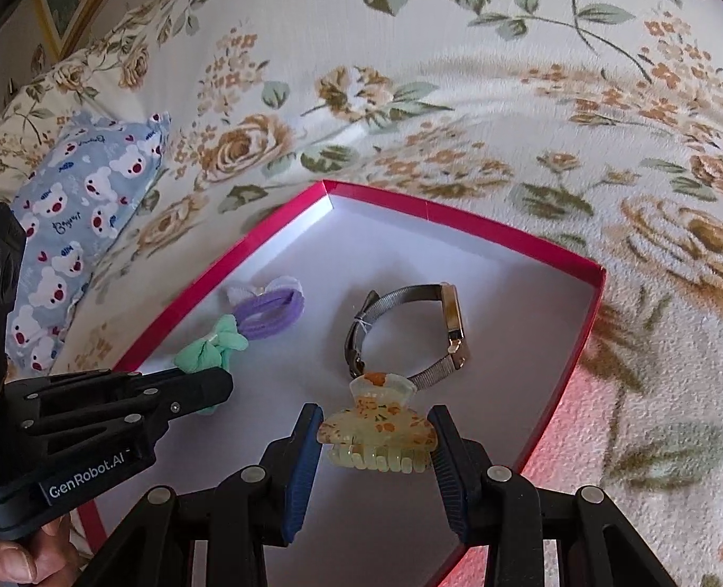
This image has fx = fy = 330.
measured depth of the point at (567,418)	11.3 centimetres
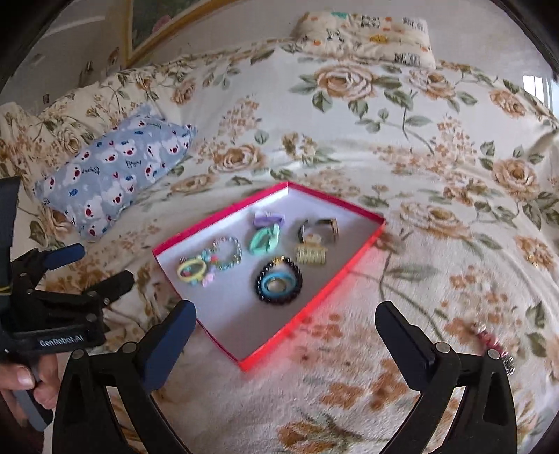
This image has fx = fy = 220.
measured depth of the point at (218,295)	23.9 centimetres
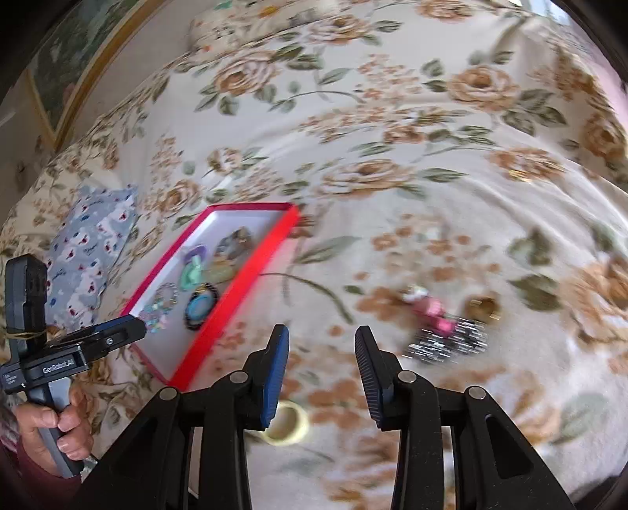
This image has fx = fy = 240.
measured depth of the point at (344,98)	45.0 centimetres
